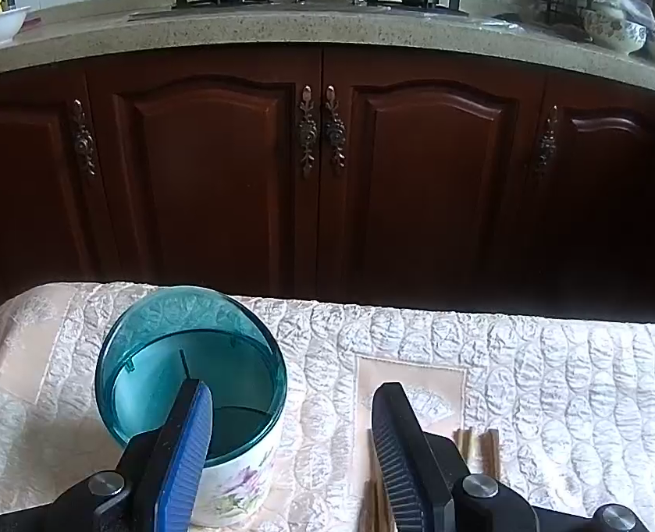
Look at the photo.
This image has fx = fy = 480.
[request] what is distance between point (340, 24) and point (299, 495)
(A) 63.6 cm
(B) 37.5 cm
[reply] A
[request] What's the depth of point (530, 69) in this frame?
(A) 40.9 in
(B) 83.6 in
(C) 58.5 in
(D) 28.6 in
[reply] D
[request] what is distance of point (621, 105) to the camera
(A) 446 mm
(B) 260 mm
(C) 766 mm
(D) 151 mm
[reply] C
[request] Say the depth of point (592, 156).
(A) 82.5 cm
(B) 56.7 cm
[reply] A
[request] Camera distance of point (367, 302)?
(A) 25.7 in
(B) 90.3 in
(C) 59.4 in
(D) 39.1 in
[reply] D
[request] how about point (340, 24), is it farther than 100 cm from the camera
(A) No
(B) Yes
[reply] A
